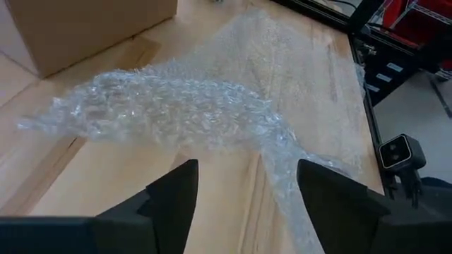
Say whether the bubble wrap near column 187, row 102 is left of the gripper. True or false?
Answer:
True
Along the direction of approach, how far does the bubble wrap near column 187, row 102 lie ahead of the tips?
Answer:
I'd say 213 millimeters.
